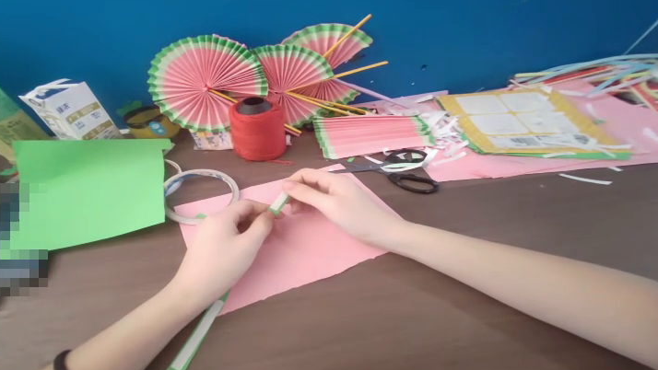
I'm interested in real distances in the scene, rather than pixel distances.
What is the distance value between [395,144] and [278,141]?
157mm

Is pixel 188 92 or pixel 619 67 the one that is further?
pixel 619 67

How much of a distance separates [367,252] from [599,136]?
0.392 meters

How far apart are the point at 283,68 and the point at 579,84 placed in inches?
18.57

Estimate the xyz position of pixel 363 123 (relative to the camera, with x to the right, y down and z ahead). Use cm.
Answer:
(4.5, -11.5, 42.0)

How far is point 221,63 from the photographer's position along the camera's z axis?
31.2 cm

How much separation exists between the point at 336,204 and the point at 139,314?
177 millimetres

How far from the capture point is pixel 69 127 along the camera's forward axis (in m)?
0.272

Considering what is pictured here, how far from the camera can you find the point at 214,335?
0.220 metres

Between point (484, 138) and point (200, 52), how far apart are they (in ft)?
1.278

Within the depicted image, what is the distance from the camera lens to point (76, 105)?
0.886 feet

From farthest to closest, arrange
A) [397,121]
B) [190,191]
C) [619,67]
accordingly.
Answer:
1. [619,67]
2. [397,121]
3. [190,191]

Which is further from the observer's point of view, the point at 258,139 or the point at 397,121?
the point at 397,121

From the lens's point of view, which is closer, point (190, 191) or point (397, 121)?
point (190, 191)

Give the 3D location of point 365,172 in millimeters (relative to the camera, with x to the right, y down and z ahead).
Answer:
(41, -21, 370)

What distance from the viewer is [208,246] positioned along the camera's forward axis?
8.53 inches

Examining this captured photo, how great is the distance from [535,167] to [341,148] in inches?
8.85

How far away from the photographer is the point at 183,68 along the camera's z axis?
0.312m

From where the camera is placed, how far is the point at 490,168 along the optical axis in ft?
1.295

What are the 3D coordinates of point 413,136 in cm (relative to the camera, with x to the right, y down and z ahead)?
(11.0, -8.8, 41.8)

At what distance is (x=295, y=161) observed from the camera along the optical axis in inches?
14.89

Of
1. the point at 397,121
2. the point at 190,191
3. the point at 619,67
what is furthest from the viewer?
the point at 619,67

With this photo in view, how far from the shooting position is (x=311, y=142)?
410mm
